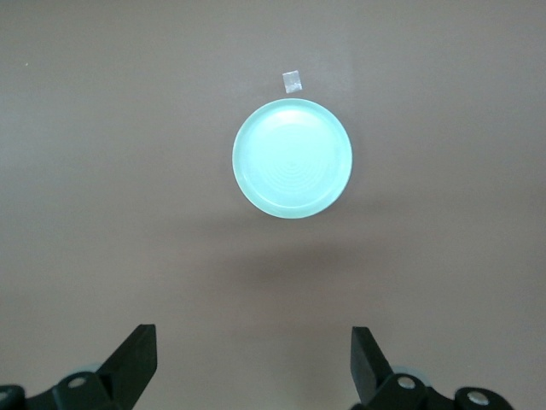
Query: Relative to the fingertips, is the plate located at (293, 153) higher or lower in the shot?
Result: higher
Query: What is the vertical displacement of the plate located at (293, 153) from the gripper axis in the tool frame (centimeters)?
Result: 11.8 up
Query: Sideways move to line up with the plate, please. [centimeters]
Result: 3.7 right
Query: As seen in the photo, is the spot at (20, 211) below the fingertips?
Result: no
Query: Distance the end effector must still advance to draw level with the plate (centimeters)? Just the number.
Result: 37.1
